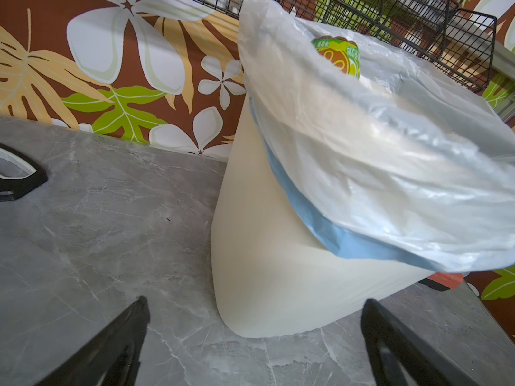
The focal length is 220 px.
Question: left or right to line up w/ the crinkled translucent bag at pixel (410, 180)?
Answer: The answer is right.

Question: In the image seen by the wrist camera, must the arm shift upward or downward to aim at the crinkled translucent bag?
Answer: Needs to go up.

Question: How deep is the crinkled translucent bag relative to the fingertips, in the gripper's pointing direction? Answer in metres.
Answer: 0.007 meters from the fingertips.

